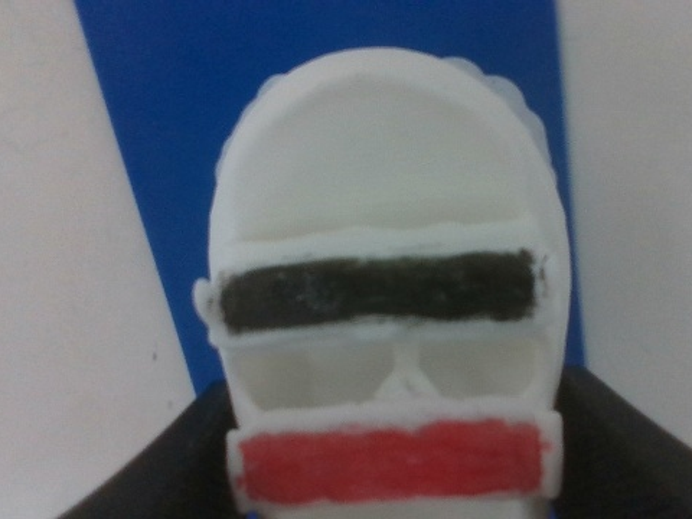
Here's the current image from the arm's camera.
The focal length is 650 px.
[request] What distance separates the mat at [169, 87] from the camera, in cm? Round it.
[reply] 15 centimeters or so.
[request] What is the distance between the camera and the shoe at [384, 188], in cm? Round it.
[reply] That's 10 centimeters.
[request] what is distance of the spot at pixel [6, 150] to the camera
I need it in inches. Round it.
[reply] The spot at pixel [6, 150] sits about 6 inches away.
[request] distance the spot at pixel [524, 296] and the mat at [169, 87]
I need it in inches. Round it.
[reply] It comes to 4 inches.
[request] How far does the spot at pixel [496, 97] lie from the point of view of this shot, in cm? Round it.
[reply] Roughly 15 centimeters.
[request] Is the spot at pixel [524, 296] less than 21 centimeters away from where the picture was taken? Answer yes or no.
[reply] Yes
